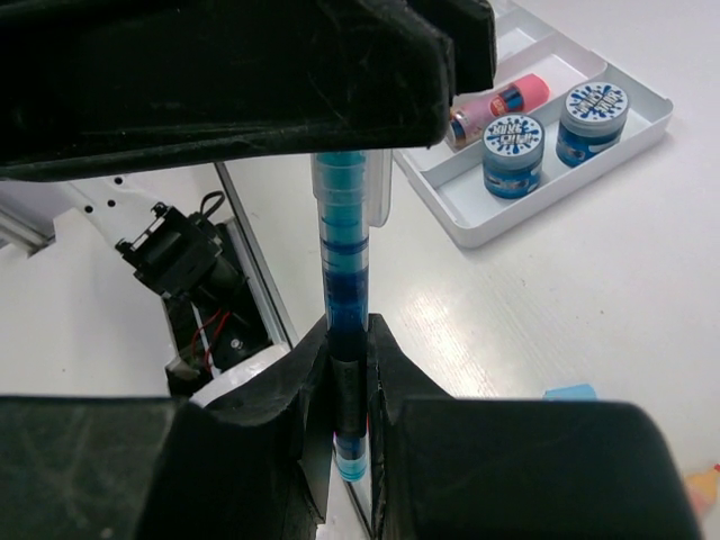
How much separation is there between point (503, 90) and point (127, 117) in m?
0.54

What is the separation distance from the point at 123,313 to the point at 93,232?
17.1 centimetres

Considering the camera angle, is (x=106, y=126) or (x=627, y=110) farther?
(x=627, y=110)

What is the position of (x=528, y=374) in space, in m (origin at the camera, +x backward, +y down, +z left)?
(-0.411, 0.100, -0.148)

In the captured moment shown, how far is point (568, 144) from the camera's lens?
0.48 meters

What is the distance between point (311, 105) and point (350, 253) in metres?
0.04

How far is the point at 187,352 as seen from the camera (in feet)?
1.69

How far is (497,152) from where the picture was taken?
45.3 cm

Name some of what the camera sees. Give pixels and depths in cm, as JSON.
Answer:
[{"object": "pink-orange cylinder", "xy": [506, 99], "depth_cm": 52.2}]

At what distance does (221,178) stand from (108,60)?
61.6 cm

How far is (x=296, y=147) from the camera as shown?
0.06 m

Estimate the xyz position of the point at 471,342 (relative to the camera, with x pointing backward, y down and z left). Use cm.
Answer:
(-43.9, 7.5, -10.2)

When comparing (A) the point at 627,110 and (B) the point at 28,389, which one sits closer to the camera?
(A) the point at 627,110

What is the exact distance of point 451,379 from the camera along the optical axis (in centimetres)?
42.7

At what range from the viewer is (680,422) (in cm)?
36.2

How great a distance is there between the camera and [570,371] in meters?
0.40

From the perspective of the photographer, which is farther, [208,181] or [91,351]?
[208,181]

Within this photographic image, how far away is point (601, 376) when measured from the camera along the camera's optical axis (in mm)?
394
